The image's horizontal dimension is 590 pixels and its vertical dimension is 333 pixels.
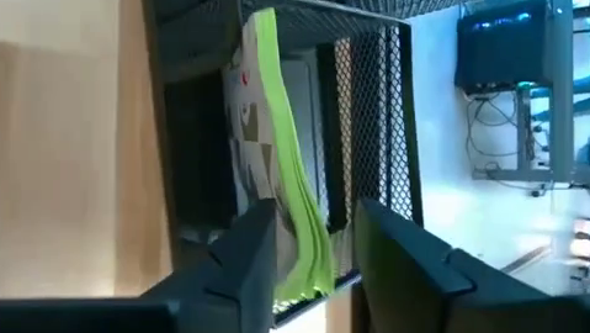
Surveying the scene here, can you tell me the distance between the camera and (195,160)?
165mm

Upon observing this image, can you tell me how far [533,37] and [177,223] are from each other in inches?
100.09

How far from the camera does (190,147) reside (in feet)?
0.537

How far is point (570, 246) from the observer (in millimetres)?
3700

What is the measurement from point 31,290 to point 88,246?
0.020 m

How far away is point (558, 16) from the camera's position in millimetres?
2146

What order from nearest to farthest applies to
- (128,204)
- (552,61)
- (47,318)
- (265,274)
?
(47,318), (265,274), (128,204), (552,61)

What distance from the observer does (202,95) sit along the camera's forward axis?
167 mm

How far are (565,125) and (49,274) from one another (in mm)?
2574

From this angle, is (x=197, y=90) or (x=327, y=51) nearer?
(x=197, y=90)

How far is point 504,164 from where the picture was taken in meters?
2.789

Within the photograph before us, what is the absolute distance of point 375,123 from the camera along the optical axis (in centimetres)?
23.4

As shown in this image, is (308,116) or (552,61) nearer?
(308,116)

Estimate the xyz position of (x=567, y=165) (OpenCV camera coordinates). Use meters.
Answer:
(1.477, -0.005, 2.203)

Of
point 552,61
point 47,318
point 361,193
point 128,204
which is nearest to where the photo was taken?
point 47,318

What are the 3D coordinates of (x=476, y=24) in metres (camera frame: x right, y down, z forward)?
(1.100, -0.867, 2.422)

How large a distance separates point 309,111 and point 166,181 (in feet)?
0.292

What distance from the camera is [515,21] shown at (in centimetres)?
226.2

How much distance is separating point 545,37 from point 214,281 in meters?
2.588

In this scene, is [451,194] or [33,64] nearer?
[33,64]

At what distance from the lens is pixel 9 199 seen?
0.118 metres

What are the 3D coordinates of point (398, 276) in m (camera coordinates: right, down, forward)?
(0.020, 0.021, 0.079)
